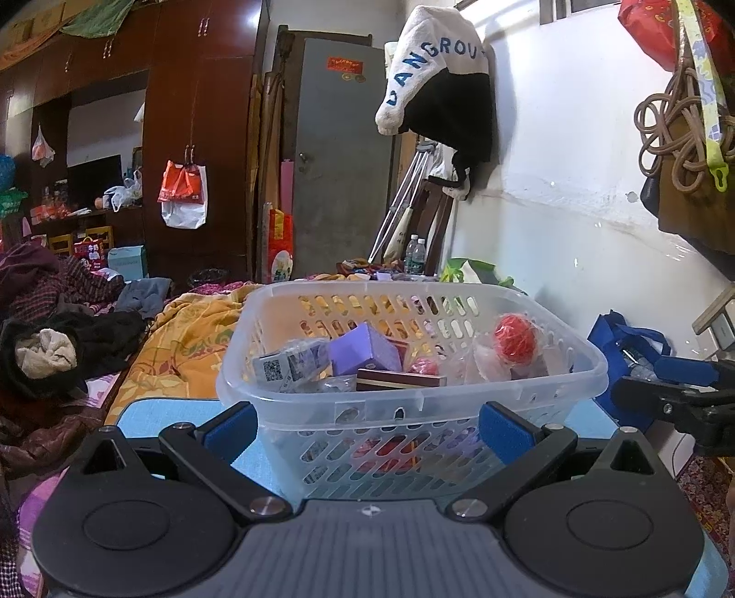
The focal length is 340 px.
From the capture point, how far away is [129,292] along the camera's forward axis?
3.770 feet

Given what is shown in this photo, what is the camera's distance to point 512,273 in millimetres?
1149

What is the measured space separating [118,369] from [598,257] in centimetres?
139.2

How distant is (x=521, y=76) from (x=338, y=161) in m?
1.745

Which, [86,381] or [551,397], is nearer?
[551,397]

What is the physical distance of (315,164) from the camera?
240.0 centimetres

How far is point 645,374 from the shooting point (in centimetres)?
51.5

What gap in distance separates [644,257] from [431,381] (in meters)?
0.725

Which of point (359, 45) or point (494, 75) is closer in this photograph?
point (494, 75)

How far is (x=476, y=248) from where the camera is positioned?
138.9 cm

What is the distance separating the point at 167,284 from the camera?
1261mm

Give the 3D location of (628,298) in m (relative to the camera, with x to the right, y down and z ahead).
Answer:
(0.629, -0.068, 0.649)

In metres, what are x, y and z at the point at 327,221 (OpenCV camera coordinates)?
(-0.319, -0.829, 2.612)

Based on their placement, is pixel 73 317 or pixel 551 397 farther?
pixel 73 317

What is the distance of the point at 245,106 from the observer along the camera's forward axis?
5.991ft

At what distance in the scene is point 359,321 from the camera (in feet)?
1.161

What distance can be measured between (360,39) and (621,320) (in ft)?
9.110

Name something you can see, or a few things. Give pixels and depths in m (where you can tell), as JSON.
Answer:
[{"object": "clear slotted plastic basket", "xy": [460, 396]}, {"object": "purple box", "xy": [363, 350], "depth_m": 0.266}, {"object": "light blue mat", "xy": [152, 414], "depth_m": 0.315}, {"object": "yellow blanket", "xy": [184, 331], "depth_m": 0.972}, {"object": "printed carton", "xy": [285, 364], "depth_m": 0.222}, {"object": "dark flat box", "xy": [400, 380], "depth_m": 0.235}]
